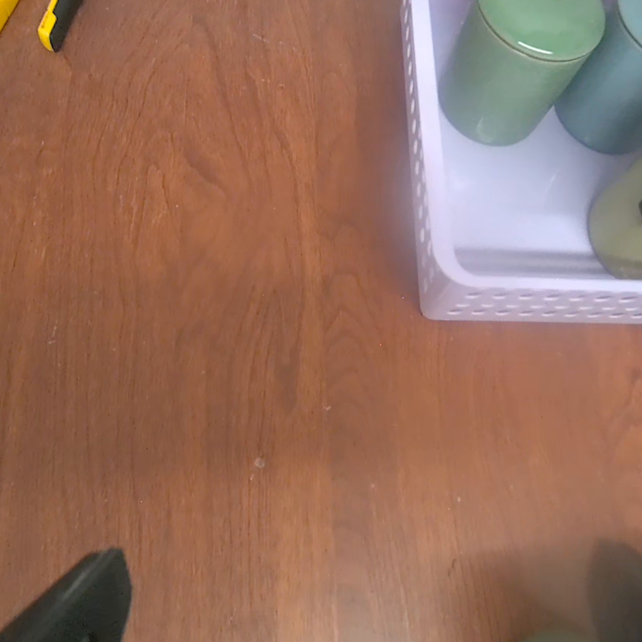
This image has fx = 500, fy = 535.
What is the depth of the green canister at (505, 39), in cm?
29.5
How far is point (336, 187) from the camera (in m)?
0.327
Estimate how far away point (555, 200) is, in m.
0.348
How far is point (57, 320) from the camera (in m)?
0.274
